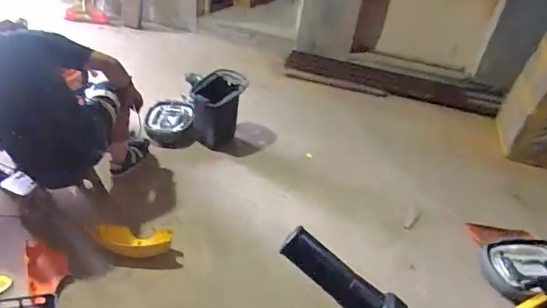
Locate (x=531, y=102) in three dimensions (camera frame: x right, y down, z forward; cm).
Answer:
(143.3, -28.7, 246.8)

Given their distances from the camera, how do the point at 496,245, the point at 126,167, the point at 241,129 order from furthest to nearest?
the point at 241,129 > the point at 126,167 > the point at 496,245

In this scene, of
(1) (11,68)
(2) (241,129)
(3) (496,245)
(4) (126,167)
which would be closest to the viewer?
(1) (11,68)

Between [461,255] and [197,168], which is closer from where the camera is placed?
[461,255]

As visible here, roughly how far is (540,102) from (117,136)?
88.82 inches

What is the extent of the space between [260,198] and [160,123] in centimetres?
70.7

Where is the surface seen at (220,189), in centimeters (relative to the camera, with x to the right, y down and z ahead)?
(-28.7, 19.4, 230.9)

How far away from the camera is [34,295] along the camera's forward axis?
4.873ft

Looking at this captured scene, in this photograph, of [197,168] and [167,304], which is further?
[197,168]

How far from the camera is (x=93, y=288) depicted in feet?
5.413

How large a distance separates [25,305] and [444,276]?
167.6 centimetres

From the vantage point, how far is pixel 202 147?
2.386m

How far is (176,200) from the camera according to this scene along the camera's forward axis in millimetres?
2243

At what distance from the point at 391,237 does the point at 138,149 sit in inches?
53.24

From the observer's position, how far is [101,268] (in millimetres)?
1762

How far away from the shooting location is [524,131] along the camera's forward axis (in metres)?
2.536

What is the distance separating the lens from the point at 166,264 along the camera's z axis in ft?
5.966

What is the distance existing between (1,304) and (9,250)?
327mm

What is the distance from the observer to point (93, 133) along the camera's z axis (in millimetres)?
1827

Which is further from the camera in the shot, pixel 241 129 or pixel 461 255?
pixel 241 129

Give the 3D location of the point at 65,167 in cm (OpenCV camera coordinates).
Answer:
(-90.6, 5.9, 181.4)

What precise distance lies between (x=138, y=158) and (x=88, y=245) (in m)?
0.589

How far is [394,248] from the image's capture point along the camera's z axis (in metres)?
2.037
